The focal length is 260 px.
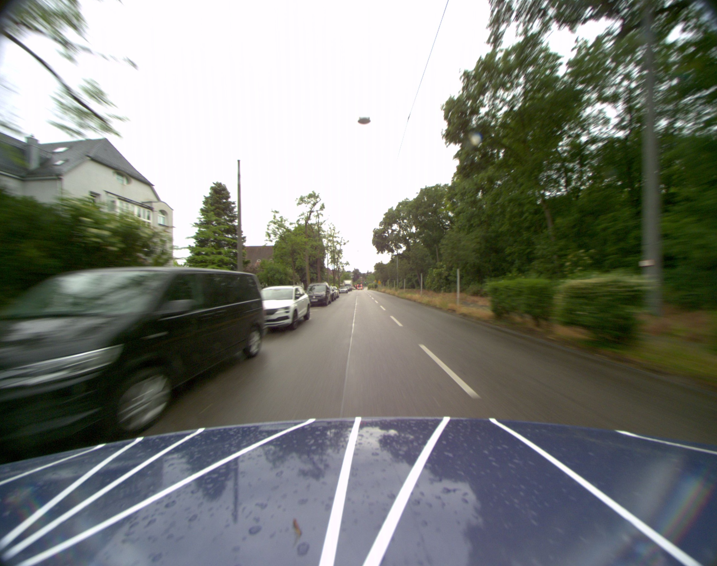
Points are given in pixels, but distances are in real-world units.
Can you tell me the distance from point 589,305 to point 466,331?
13.1ft

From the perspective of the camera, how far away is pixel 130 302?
4267mm

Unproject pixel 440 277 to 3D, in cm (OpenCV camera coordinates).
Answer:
(1098, -68, 3484)

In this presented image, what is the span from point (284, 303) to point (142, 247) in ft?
19.3

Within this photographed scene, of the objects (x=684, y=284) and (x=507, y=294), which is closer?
(x=507, y=294)

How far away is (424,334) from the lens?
8433 mm

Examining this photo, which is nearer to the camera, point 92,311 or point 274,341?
point 92,311

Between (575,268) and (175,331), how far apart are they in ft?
61.1

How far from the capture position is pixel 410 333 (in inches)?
342

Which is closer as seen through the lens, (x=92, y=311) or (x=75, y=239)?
(x=92, y=311)

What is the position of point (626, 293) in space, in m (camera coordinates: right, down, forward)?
(4.92, 0.20, 4.78)

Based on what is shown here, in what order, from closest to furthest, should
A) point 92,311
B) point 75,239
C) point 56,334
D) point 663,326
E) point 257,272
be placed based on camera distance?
point 56,334
point 92,311
point 663,326
point 75,239
point 257,272

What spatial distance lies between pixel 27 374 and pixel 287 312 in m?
6.80

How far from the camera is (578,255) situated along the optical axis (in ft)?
47.6

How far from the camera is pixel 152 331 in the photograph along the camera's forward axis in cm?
305

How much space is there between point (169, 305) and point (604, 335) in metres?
9.08

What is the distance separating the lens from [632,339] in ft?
16.8

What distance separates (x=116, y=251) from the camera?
8.21 metres

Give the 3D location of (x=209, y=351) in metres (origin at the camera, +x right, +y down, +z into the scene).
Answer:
(-2.38, 1.10, 4.18)

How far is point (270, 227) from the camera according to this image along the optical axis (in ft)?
65.7

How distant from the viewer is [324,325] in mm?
10919

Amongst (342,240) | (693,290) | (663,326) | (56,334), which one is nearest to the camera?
(56,334)

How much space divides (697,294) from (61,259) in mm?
20888
